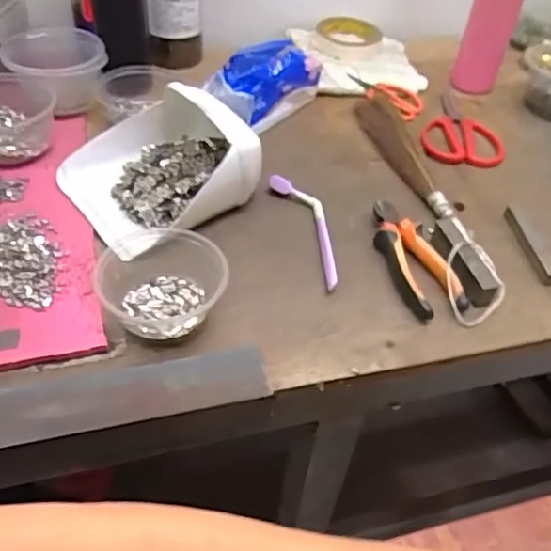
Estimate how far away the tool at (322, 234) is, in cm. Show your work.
Opposite edges: (274, 174), (336, 287)
Real size across the view ≈ 13.2 cm
Size in pixels = √((336 − 274)² + (287 − 174)²) = 129 px
Focal length ≈ 580 px
Depth = focal length × real size ÷ size in pixels = 580 × 13.2 ÷ 129 = 59.3 cm
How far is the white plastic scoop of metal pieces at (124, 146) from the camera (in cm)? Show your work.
Opposite edges: (92, 227), (243, 120)
Real size across the view ≈ 19.1 cm
Size in pixels = √((243 − 92)² + (227 − 120)²) = 185 px
Depth = focal length × real size ÷ size in pixels = 580 × 19.1 ÷ 185 = 59.9 cm
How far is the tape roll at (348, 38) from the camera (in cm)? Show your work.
Opposite edges: (315, 30), (380, 45)
Real size across the view ≈ 10.2 cm
Size in pixels = √((380 − 315)² + (45 − 30)²) = 67 px
Depth = focal length × real size ÷ size in pixels = 580 × 10.2 ÷ 67 = 88.3 cm
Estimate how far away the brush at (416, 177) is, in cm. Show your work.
Opposite edges: (375, 90), (487, 317)
Real size across the view ≈ 28.6 cm
Size in pixels = √((487 − 375)² + (317 − 90)²) = 253 px
Depth = focal length × real size ÷ size in pixels = 580 × 28.6 ÷ 253 = 65.6 cm
